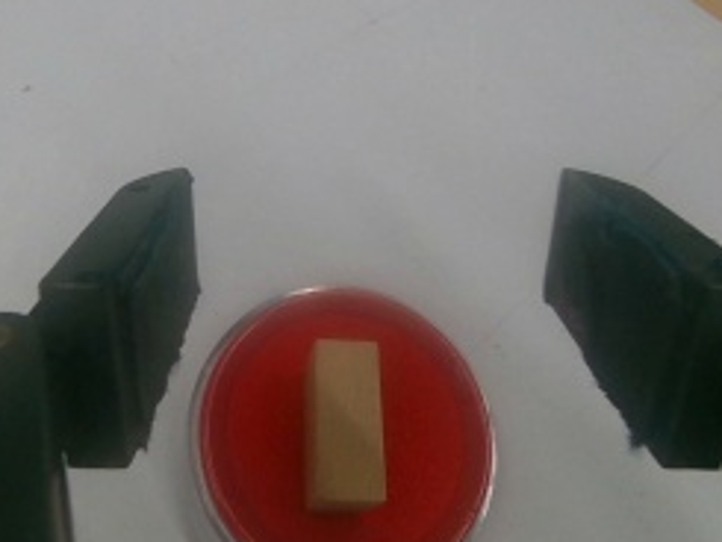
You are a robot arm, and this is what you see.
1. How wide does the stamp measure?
0.016 m.
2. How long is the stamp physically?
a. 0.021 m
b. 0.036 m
b
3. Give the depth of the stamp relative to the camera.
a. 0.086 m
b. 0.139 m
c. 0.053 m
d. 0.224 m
b
